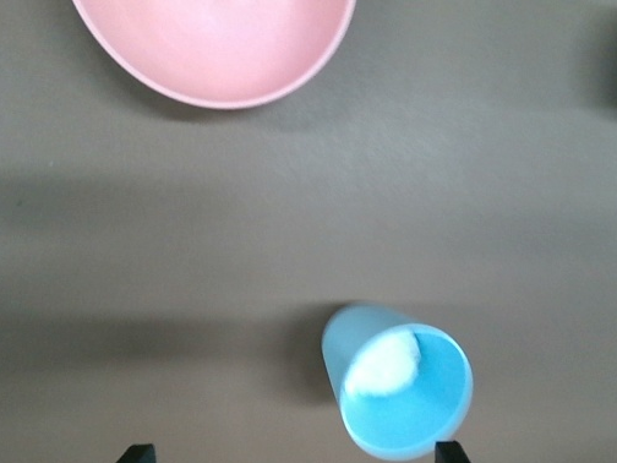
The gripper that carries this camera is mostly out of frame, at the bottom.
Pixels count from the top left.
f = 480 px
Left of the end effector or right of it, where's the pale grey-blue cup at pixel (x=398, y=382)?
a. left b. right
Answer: b
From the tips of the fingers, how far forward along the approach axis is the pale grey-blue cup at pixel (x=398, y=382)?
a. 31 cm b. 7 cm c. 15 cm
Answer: c
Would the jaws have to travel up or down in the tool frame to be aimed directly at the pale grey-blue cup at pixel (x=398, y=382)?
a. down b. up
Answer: a
